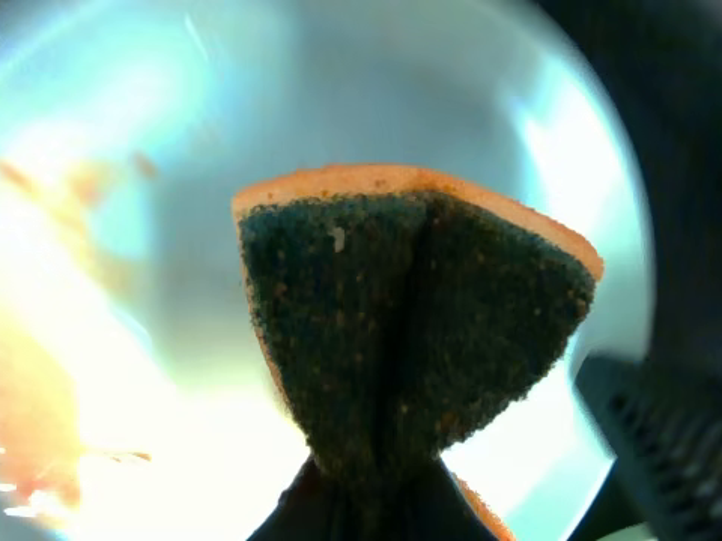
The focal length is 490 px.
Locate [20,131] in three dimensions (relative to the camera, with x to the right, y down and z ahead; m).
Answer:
(-0.073, -0.030, 0.106)

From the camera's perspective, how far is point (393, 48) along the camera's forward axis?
0.13 meters

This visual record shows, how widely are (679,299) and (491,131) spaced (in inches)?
4.02

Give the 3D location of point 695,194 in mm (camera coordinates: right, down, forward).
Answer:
(121, -27, 172)

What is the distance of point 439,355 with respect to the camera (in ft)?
0.23

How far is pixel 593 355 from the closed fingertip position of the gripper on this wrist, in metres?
0.09

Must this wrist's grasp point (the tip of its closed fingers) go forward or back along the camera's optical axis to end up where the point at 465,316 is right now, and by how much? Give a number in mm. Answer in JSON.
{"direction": "back", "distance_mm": 27}

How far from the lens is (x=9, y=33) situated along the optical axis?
10.3cm

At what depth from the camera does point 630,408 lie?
13.4 cm

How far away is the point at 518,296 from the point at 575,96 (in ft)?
0.36

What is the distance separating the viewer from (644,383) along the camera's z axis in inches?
5.19

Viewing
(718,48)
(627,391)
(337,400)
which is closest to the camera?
(337,400)

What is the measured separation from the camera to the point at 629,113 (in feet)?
0.51

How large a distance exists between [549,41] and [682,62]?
0.06 metres

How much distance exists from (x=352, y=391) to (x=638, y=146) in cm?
14.4

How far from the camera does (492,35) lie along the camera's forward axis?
13.5 cm

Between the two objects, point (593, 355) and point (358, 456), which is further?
point (593, 355)

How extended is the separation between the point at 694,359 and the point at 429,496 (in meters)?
0.17

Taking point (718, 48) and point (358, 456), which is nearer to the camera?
point (358, 456)

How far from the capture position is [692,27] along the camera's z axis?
16.0 cm

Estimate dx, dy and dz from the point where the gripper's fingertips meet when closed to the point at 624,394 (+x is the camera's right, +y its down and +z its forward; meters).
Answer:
(0.074, 0.001, 0.041)

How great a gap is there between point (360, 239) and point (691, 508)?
112mm

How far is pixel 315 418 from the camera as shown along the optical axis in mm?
68

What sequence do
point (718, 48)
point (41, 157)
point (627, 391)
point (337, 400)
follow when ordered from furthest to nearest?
1. point (718, 48)
2. point (627, 391)
3. point (41, 157)
4. point (337, 400)

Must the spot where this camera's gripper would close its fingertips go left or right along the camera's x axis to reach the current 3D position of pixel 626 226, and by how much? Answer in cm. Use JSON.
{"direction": "right", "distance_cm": 8.8}

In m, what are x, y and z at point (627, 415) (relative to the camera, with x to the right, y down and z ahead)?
(0.075, 0.041, 0.135)
